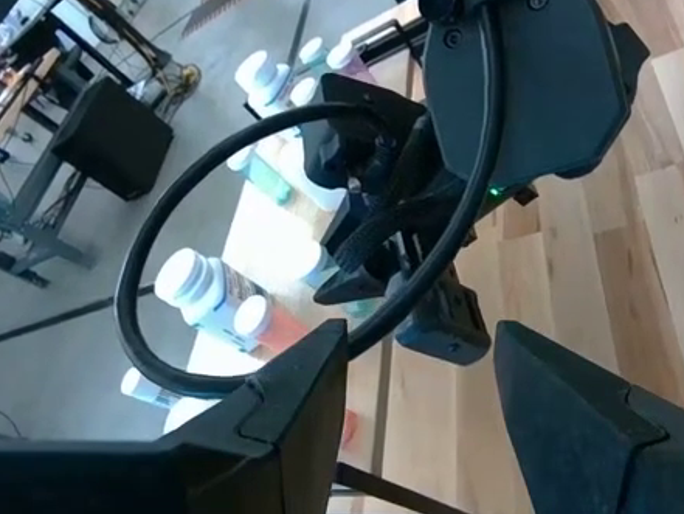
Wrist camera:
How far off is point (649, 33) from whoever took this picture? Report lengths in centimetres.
50.8
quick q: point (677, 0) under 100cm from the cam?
Yes.
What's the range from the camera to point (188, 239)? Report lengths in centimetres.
266.7
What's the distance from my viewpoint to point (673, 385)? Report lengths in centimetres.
33.4
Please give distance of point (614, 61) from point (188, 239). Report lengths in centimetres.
266.5
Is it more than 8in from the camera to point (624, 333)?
Yes.
